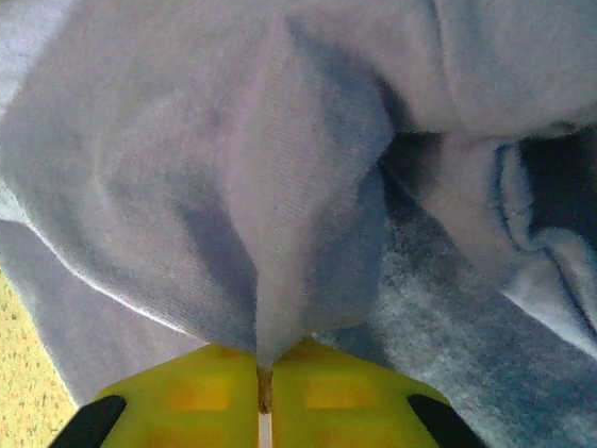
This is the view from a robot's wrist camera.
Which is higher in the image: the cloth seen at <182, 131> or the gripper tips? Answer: the cloth seen at <182, 131>
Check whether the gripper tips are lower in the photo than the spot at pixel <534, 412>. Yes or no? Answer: no
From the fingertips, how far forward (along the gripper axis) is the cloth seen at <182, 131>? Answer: 2.5 centimeters
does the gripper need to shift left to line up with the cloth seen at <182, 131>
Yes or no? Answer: yes
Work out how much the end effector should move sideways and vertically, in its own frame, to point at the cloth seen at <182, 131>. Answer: left by 1.9 centimeters / up by 4.3 centimeters
